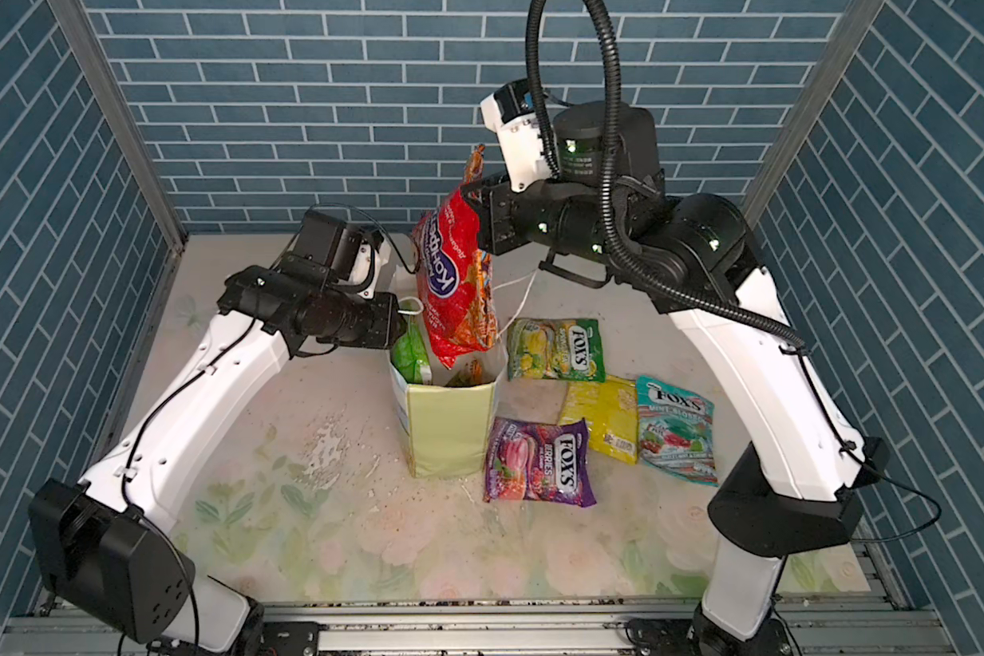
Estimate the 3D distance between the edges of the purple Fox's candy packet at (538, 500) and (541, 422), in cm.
12.0
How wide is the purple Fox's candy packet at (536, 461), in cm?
15.6
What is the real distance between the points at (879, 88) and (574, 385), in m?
0.641
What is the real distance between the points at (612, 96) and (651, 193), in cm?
9.2
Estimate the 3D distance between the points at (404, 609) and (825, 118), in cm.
104.5
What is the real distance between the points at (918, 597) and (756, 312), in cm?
72.8
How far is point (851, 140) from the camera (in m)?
0.937
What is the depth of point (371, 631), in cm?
78.7
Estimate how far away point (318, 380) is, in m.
1.004
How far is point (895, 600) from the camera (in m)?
0.848
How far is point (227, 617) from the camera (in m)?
0.619
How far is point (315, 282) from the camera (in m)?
0.584
